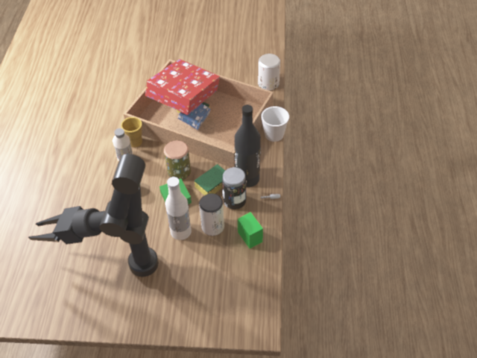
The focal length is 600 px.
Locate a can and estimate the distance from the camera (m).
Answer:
[269, 71], 2.035 m

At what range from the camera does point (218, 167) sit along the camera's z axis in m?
1.842

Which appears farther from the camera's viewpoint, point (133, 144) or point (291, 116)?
point (291, 116)

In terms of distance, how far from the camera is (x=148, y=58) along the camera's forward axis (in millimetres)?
2225

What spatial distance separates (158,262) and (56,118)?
2.289 ft

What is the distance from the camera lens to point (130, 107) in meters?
1.954

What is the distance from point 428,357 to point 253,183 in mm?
1081

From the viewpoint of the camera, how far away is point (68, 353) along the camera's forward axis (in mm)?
2342

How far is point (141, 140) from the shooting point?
1.947 metres

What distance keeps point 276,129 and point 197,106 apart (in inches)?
10.58

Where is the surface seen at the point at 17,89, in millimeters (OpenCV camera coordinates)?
(-788, -317, 2126)

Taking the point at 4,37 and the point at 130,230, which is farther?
the point at 4,37

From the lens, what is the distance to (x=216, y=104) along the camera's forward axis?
206.3 centimetres

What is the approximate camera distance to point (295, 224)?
2.712 meters

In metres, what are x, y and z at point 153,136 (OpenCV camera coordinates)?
(-0.277, -0.140, 1.950)

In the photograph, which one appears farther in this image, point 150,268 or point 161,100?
point 161,100

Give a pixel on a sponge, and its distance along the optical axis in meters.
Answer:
(210,180), 1.809 meters

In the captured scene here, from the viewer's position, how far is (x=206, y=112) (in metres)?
1.960

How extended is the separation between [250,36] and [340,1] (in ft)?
5.606
